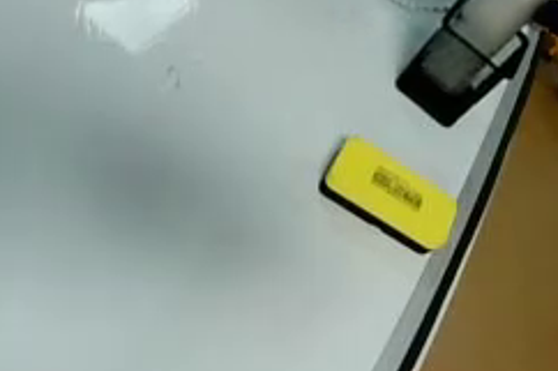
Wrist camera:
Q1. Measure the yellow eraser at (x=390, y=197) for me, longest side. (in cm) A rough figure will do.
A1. It's 11 centimetres long.

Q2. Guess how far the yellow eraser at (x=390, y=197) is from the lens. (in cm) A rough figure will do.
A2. Somewhere near 38 centimetres.

